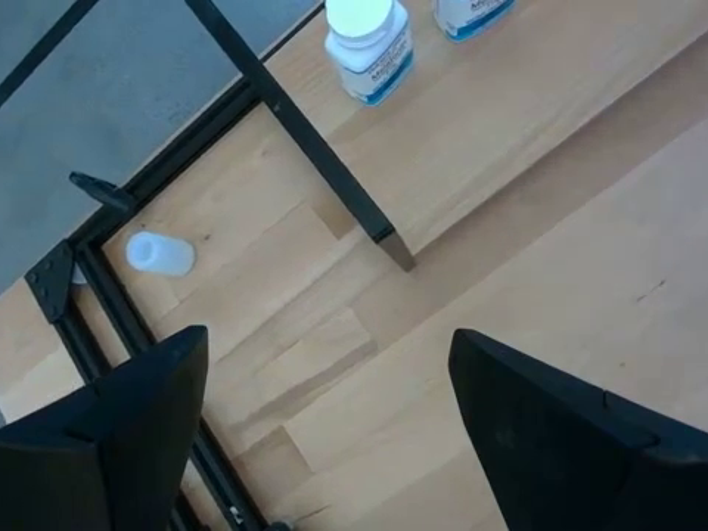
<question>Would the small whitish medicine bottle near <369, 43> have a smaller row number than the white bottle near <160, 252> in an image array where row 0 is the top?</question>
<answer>yes</answer>
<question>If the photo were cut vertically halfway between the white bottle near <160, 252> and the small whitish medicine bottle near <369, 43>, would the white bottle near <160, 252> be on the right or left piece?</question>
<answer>left</answer>
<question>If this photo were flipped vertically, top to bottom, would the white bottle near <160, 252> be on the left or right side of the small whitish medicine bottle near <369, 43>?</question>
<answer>left</answer>
